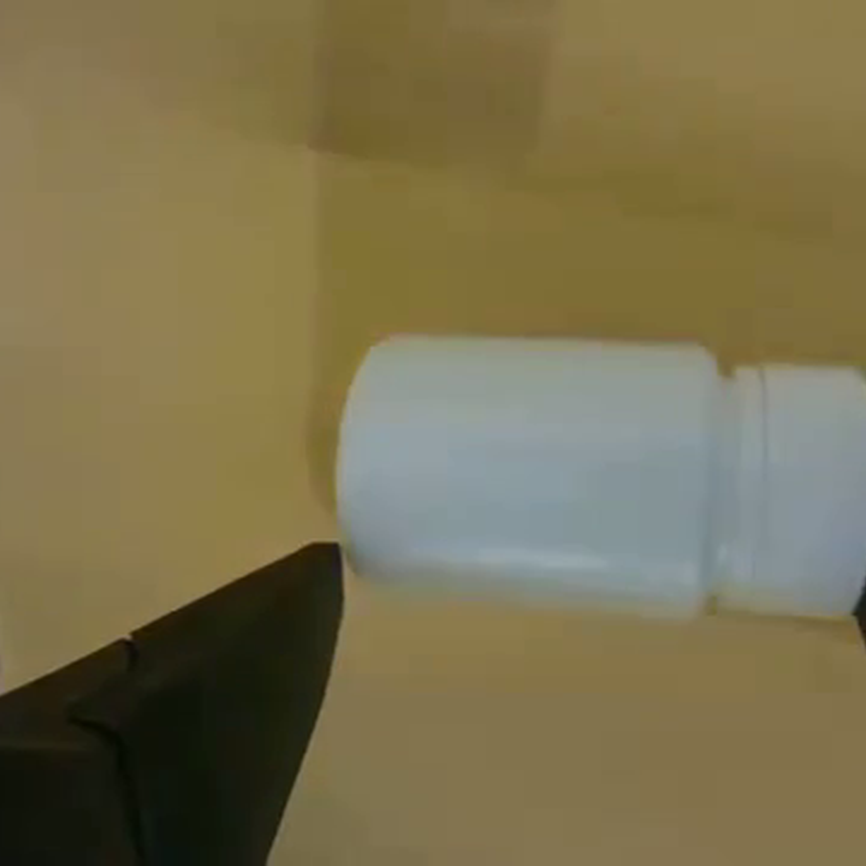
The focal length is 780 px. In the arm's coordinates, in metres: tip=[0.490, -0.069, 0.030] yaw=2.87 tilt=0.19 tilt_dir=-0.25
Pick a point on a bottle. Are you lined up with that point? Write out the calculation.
Bottle: at (612, 508)
Where the gripper would land: (624, 468)
Offset right in the image ≈ 0.002 m
Offset up in the image ≈ 0.021 m, after correcting for the viewing angle (in raw pixels, the point is below the landing spot)
Image right, in the arm's axes = (cos(yaw), sin(yaw)) = (cos(2.87), sin(2.87)) = (-0.963, 0.268)
Image up, in the arm's axes = (-sin(yaw), cos(yaw)) = (-0.268, -0.963)
Move = offset right × image right + offset up × image up = 0.002 × (-0.963, 0.268) + 0.021 × (-0.268, -0.963) = (-0.008, -0.020) m
Target = tip + move = (0.490, -0.069) + (-0.008, -0.020) = (0.482, -0.089) m
Length of the move = √((-0.008)² + (-0.020)²) = 0.022 m
Lined up (within 0.02 m)? 0.022 ≥ 0.02, so no
